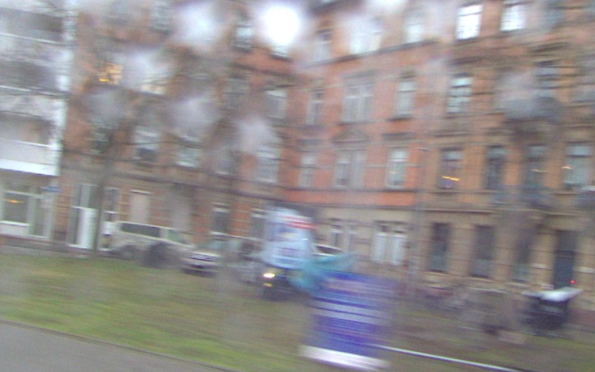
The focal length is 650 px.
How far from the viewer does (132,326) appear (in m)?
9.67

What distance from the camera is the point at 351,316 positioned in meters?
6.15

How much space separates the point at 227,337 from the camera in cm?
975

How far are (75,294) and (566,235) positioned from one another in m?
20.9

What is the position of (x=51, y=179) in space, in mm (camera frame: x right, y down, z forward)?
(-14125, -252, 38648)

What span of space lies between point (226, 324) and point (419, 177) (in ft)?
75.6

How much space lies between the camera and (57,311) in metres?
10.3

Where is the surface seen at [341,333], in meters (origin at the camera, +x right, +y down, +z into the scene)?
(0.42, 1.36, 6.14)

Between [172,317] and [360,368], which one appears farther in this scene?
[172,317]

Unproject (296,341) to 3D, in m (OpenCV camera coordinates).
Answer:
(-0.02, 2.34, 10.02)

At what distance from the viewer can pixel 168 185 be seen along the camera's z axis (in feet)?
124

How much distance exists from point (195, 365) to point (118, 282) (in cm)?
1084

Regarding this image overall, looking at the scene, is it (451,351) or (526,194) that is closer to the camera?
(451,351)

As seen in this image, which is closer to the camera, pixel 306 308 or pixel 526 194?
pixel 306 308

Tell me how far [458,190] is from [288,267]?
1680cm

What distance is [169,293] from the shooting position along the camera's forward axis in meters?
15.7

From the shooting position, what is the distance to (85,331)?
8747mm

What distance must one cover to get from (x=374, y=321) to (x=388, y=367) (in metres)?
2.85

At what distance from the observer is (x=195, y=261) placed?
22599mm

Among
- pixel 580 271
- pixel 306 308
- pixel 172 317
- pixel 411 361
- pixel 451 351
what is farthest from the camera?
pixel 580 271

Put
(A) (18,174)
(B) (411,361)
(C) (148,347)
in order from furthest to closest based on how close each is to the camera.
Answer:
(A) (18,174) > (B) (411,361) > (C) (148,347)

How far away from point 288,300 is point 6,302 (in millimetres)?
7048

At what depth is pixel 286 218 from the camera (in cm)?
1628
